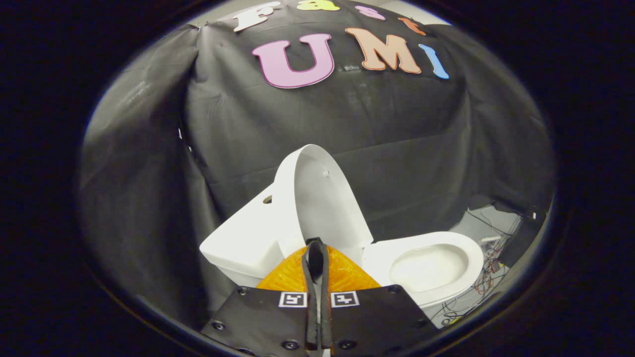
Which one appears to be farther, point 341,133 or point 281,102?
point 341,133

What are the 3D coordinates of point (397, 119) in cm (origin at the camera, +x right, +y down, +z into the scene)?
(32.1, -31.9, 58.2)

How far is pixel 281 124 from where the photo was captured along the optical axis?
1.688ft

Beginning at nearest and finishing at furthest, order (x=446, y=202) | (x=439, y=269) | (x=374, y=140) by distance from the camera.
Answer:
(x=439, y=269) → (x=374, y=140) → (x=446, y=202)

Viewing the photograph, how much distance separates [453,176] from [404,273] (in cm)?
75.1

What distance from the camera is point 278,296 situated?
61 millimetres

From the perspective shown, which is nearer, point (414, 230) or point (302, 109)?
point (302, 109)

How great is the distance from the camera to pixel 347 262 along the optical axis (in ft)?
0.35

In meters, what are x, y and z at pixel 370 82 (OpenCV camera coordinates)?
(0.195, -0.469, 0.499)

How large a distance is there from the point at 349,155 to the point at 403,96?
407 millimetres

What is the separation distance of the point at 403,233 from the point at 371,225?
24.1 centimetres

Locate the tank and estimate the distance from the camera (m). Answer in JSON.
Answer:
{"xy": [242, 237], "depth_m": 0.183}

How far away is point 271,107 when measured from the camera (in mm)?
488

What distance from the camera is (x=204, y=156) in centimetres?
47.1

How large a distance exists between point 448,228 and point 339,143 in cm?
102.6

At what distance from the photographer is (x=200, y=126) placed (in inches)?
17.33

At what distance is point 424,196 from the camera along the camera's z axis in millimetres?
728

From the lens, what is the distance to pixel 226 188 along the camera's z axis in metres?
0.52

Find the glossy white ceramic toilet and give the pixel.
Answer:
[431,267]

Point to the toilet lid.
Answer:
(317,199)
